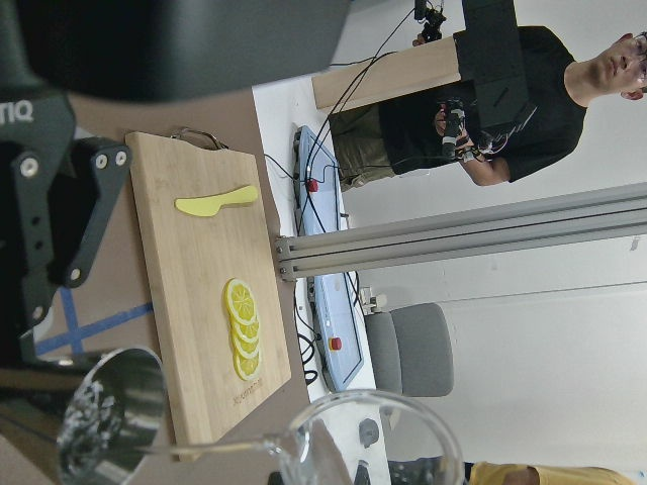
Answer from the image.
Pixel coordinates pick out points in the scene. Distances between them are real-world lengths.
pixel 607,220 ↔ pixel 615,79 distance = 113 centimetres.
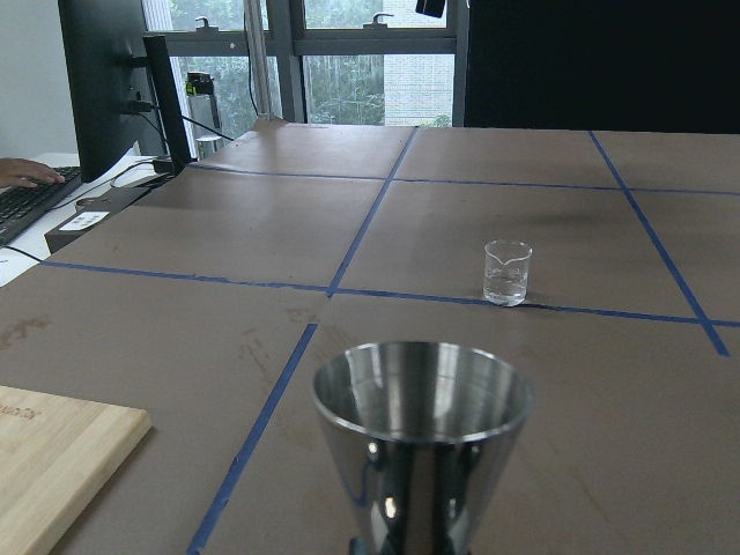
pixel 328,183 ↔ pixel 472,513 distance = 78 centimetres.
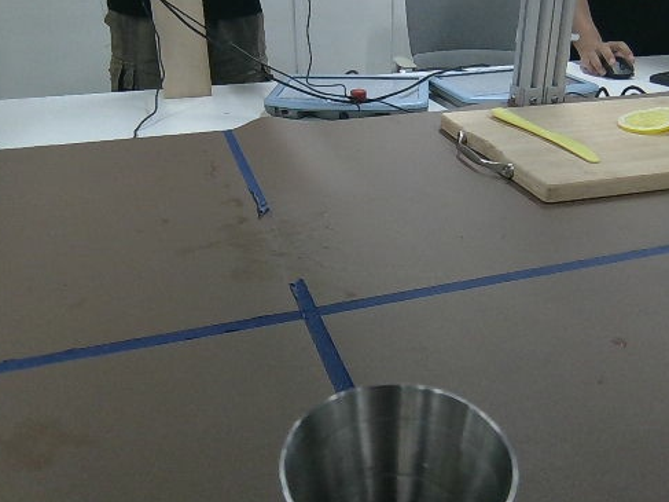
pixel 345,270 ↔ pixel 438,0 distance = 210 centimetres.
